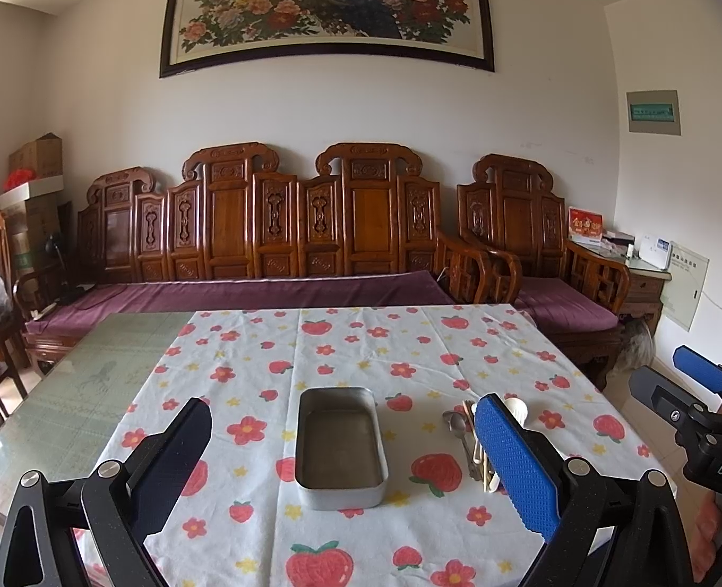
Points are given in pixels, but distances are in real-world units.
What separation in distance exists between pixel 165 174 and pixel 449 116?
5.002 feet

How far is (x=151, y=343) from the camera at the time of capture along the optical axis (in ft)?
2.378

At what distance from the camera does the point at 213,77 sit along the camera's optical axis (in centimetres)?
129.6

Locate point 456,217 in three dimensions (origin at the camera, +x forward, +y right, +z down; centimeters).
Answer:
(162.8, 50.3, -40.1)

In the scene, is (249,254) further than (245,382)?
Yes

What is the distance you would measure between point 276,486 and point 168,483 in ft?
1.292

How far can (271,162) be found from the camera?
4.790ft

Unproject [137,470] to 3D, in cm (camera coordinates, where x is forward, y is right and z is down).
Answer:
(6.1, -5.8, 4.6)

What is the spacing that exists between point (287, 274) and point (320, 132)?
2.392 feet

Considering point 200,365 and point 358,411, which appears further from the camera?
point 200,365

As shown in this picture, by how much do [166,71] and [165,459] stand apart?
6.437ft

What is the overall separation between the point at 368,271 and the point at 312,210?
396mm

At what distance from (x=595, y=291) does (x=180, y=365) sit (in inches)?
68.87

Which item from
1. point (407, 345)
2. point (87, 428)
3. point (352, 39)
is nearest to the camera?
point (87, 428)

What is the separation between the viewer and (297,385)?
2.026 ft

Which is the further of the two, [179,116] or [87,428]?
[179,116]

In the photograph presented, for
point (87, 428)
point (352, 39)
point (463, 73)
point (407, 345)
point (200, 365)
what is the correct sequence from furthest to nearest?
point (463, 73) → point (352, 39) → point (407, 345) → point (200, 365) → point (87, 428)

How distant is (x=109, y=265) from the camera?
4.772 ft

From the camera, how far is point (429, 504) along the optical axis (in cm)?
37.2

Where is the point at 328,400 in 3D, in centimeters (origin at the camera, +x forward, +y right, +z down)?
(53.9, -5.5, 18.4)

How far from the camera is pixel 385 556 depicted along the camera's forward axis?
0.977ft

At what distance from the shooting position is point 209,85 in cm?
131.0

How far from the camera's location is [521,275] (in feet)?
3.488
